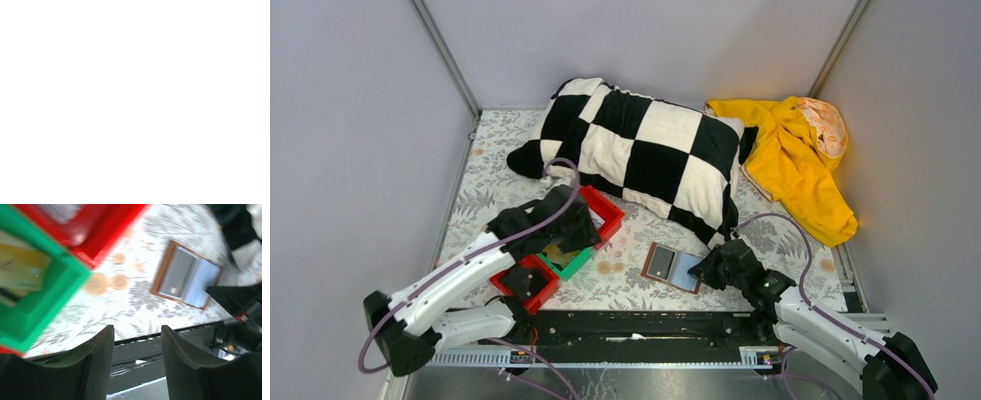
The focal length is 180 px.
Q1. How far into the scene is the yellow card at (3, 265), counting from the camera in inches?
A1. About 8.6 inches

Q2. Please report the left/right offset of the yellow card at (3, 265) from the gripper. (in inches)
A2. Left by 6.7 inches

